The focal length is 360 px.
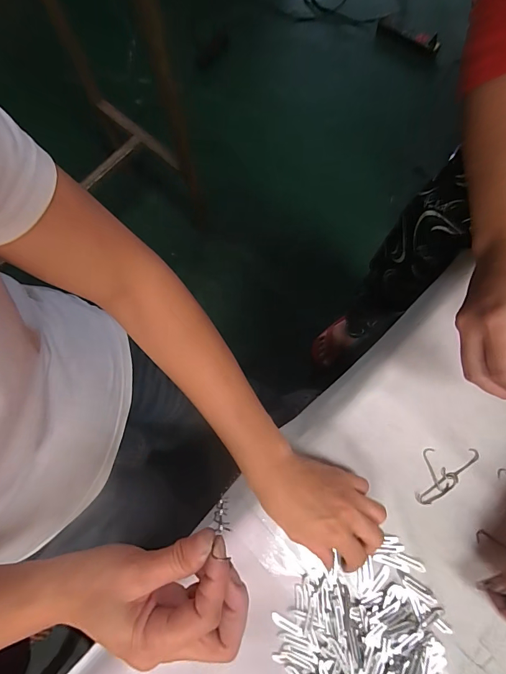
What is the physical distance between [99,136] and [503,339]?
1.173m

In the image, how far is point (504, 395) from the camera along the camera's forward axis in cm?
29.0

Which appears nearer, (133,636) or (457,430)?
(133,636)

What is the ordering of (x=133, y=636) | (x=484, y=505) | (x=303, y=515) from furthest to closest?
(x=484, y=505), (x=303, y=515), (x=133, y=636)

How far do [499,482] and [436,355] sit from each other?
0.459 feet

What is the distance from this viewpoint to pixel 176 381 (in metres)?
0.329

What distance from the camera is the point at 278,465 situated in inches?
12.36

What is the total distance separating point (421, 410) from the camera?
15.14 inches

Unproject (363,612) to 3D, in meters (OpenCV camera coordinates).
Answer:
(0.103, 0.258, 0.341)

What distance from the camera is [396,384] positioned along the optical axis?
1.279 feet

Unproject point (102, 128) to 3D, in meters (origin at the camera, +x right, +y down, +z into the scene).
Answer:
(-0.440, -0.608, 1.023)

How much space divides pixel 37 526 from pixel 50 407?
0.115m

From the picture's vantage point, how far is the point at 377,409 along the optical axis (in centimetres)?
38.3

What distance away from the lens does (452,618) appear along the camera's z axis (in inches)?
13.54

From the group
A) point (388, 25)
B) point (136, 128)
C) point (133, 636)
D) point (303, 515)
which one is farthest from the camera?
point (388, 25)

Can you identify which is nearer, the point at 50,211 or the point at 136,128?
the point at 50,211

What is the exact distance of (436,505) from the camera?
366 mm

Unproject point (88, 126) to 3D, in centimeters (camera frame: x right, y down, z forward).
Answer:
(-48.6, -62.1, 103.4)

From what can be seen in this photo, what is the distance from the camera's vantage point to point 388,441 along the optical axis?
37.7 centimetres

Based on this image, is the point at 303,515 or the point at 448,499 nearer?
the point at 303,515

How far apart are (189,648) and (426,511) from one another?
0.258 meters

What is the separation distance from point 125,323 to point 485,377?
298mm

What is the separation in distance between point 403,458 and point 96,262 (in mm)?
344
